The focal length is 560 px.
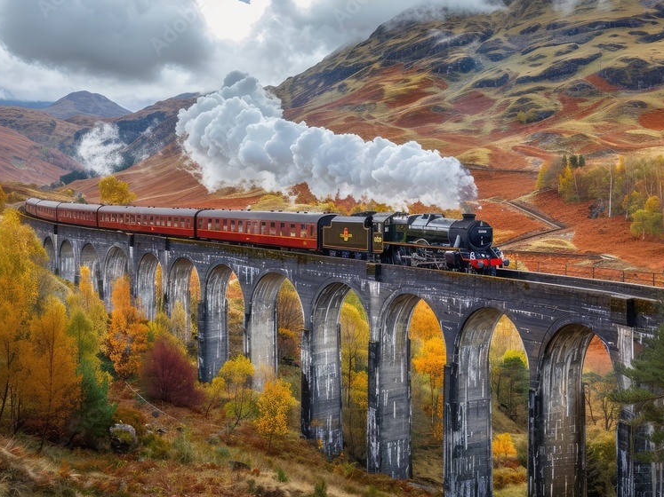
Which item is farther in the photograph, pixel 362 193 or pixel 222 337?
pixel 362 193

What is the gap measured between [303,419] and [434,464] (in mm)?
8524

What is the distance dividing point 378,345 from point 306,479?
6.71 meters

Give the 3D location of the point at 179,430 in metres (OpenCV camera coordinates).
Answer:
(-7.89, 9.42, 28.50)

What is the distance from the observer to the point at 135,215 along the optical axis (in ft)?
148

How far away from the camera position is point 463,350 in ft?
75.4

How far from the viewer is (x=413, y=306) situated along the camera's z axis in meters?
26.6

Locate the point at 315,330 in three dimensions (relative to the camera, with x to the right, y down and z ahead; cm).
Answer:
(-92, 435, 2973)

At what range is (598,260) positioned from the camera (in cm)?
6691

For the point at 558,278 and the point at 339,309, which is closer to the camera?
the point at 558,278

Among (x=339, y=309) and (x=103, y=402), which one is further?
(x=339, y=309)

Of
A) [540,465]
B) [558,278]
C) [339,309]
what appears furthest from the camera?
[339,309]

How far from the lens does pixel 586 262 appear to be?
222ft

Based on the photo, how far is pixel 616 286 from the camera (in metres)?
22.0

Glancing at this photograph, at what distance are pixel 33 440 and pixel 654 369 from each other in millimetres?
21124

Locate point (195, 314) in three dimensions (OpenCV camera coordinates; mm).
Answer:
(-12275, 5933, 49610)

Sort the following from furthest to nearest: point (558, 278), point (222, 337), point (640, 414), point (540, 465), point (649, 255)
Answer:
point (649, 255) > point (222, 337) > point (558, 278) > point (540, 465) > point (640, 414)

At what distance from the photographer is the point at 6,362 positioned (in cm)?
2111

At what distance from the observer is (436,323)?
143 ft

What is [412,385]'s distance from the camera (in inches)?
1473

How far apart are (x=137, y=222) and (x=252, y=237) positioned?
15.3 m

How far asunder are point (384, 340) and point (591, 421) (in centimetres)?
1990

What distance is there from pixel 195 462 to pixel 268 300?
1364 cm
